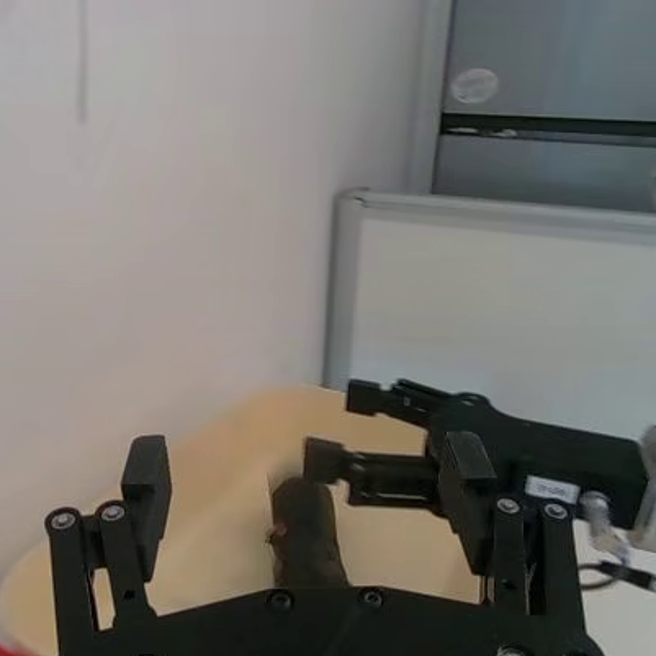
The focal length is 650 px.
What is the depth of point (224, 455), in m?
0.622
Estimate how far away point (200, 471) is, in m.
0.587
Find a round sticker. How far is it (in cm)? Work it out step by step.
Position in the image: (473, 85)
Edges: (452, 85), (498, 85)
Apparent span = 498 − 452 = 46 px
Physical span ≈ 7.6 cm
Depth = focal length × physical span ÷ apparent span = 650 × 7.6 ÷ 46 = 107.4 cm
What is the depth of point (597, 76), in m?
1.011
